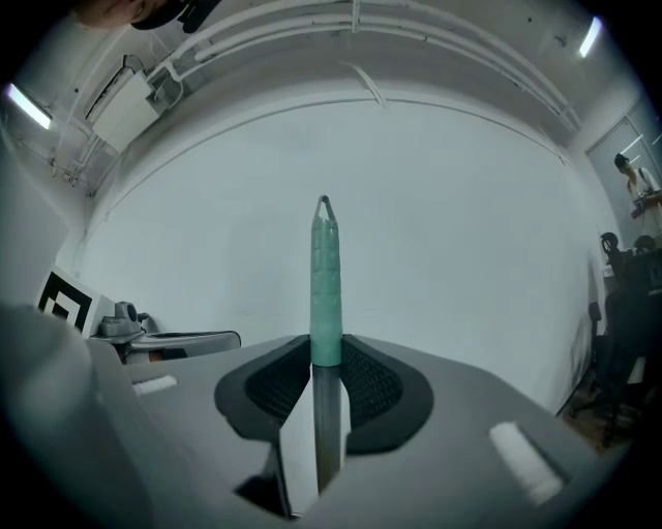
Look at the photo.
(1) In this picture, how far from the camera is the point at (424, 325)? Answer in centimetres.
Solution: 39.3
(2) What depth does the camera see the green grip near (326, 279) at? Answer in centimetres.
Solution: 10.5
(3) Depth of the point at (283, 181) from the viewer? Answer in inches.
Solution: 20.7
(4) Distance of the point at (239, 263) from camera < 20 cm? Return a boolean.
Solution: False
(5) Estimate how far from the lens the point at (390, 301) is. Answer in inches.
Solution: 16.3
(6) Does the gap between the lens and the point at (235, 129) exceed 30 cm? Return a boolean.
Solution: True
